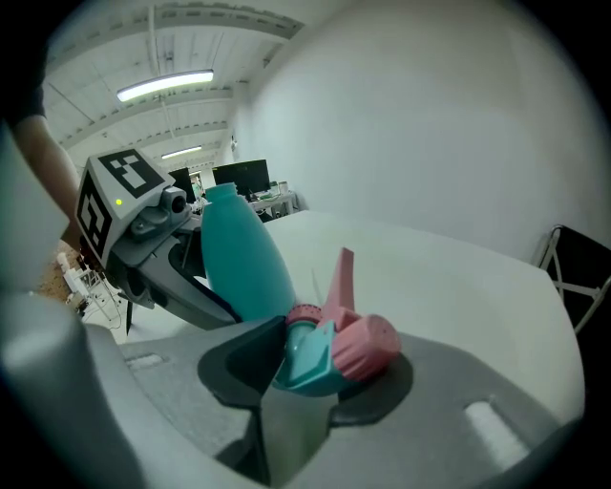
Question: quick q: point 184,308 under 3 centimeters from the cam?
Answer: No

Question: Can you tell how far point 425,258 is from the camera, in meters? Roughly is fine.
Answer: 0.21 meters

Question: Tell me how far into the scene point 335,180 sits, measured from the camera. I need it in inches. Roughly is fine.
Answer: 49 inches

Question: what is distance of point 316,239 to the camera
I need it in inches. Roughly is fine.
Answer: 13 inches

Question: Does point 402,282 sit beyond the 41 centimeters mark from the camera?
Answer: No

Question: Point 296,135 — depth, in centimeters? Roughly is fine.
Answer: 134 centimeters

